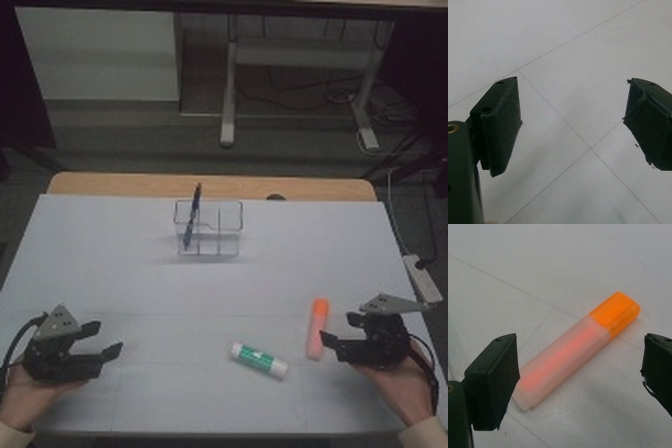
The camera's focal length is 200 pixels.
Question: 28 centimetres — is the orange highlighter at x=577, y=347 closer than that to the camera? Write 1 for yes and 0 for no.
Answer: 1

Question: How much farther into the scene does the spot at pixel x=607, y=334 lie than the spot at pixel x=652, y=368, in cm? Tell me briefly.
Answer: By about 5.9 centimetres.

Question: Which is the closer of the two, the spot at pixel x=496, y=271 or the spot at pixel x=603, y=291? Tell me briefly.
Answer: The spot at pixel x=603, y=291 is closer to the camera.

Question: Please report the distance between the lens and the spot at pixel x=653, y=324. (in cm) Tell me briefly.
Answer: Roughly 16.4 centimetres from the viewpoint.

